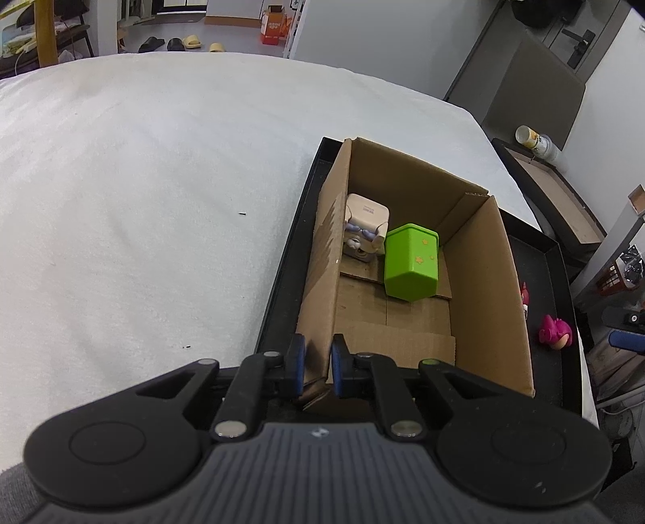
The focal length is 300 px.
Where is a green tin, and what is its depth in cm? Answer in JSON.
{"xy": [410, 262], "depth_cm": 22.8}
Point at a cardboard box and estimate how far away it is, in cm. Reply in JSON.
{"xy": [483, 258], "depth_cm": 23.2}
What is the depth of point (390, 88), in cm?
56.2
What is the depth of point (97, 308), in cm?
19.0
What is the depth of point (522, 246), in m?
0.381
